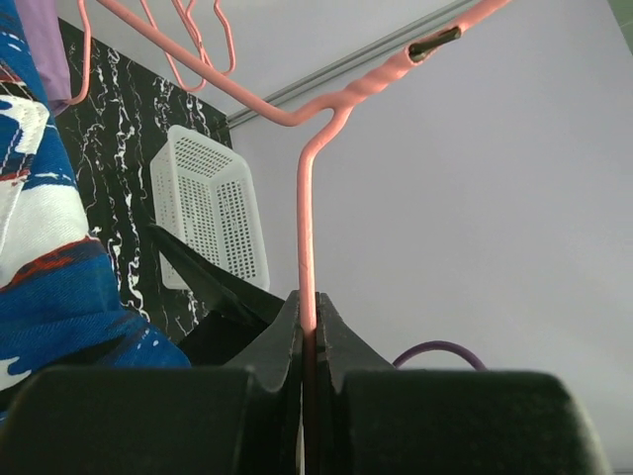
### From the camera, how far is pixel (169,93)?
Pixel (169,93) sits about 93.7 cm away.

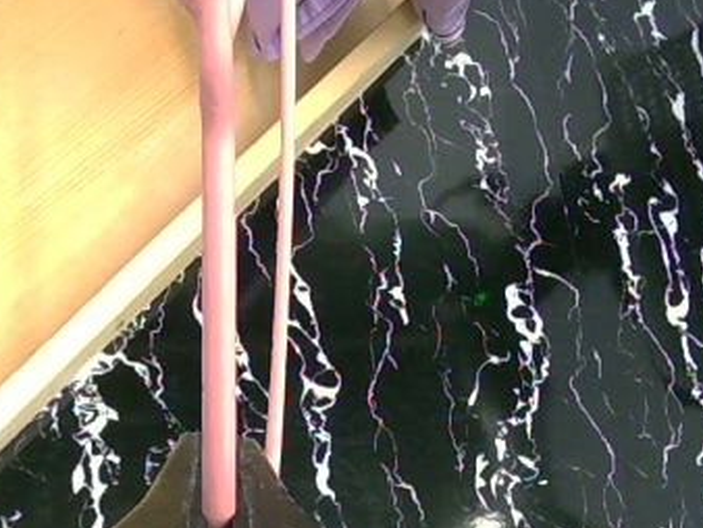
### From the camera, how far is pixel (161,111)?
Pixel (161,111) sits about 54.2 cm away.

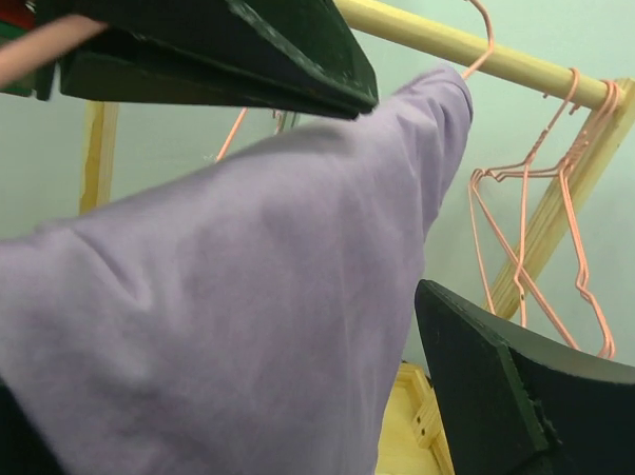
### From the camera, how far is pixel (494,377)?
Pixel (494,377) sits about 8.4 cm away.

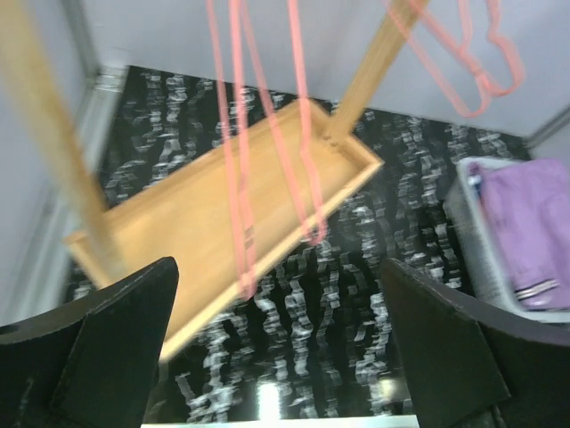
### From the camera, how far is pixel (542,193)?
Pixel (542,193) sits about 74.9 cm away.

